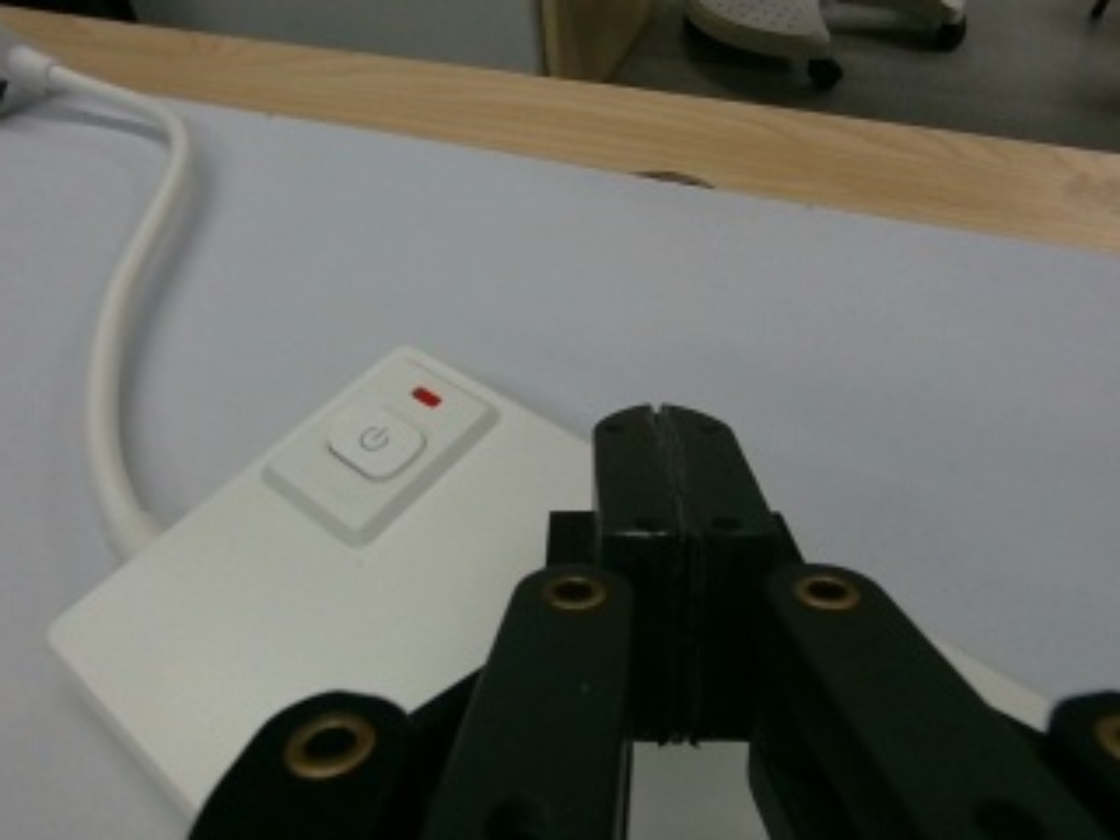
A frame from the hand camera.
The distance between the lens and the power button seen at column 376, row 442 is 143 millimeters.
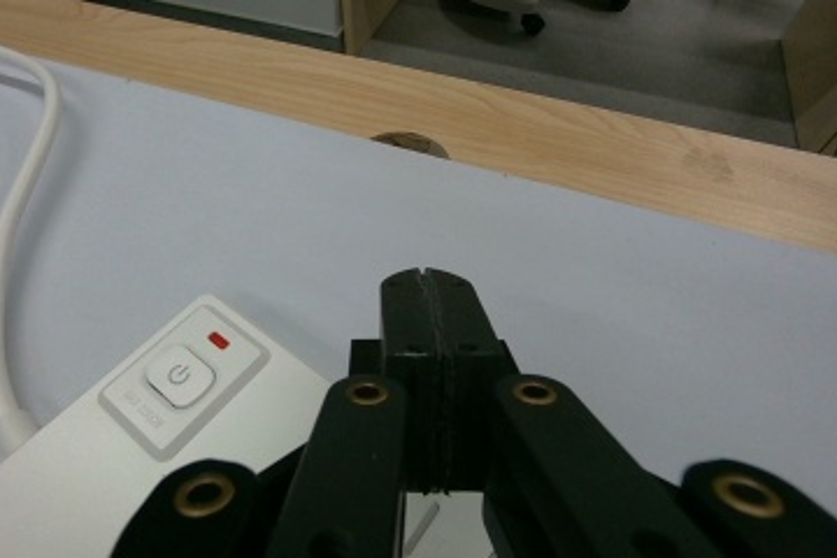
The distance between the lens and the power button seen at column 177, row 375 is 134 millimeters.
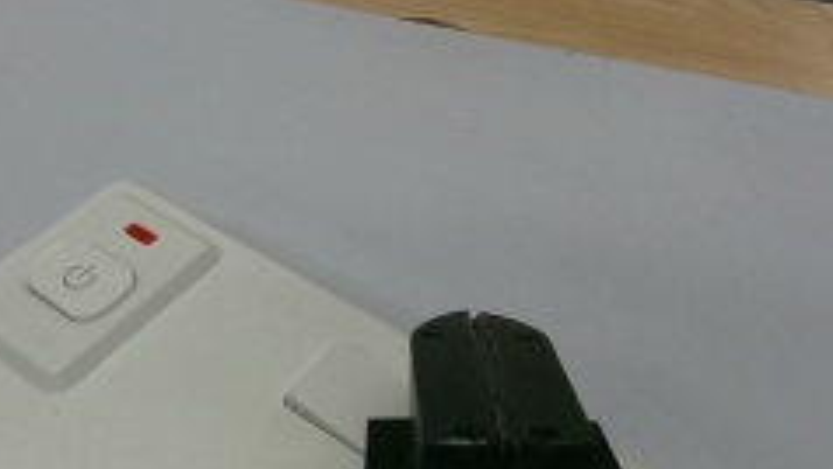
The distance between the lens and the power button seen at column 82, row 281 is 129 millimeters.
